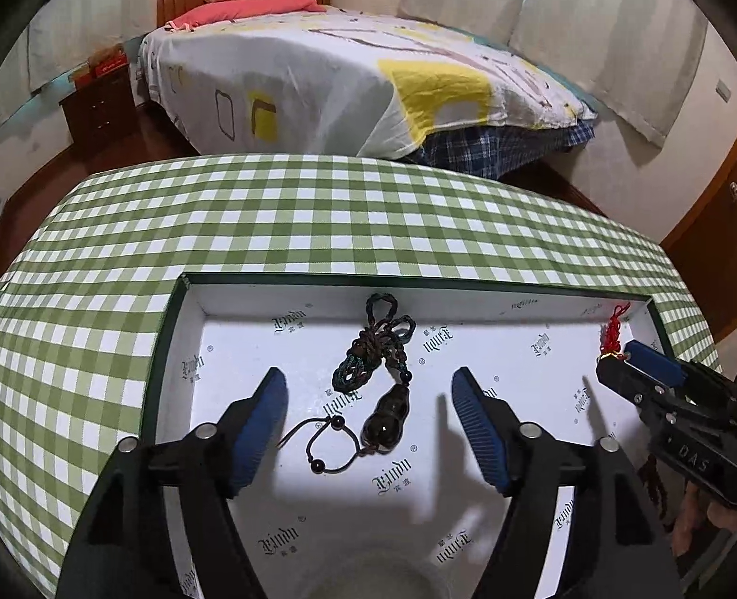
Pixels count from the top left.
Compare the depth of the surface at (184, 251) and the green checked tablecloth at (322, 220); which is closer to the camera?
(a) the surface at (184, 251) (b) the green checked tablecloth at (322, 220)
a
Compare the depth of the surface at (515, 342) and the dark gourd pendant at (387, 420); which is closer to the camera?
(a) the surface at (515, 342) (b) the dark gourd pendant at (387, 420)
b
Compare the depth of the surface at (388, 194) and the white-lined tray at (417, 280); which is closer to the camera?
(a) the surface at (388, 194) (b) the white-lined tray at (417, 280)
b
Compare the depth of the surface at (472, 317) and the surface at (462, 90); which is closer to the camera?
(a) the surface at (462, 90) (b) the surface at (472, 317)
b
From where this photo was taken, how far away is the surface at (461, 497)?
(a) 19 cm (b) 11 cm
b
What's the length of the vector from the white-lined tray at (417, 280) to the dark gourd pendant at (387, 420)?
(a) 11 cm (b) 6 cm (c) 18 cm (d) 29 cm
b
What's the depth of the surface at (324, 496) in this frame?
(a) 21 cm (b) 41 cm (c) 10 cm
c
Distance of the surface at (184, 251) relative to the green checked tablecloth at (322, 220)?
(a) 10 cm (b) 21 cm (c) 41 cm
a
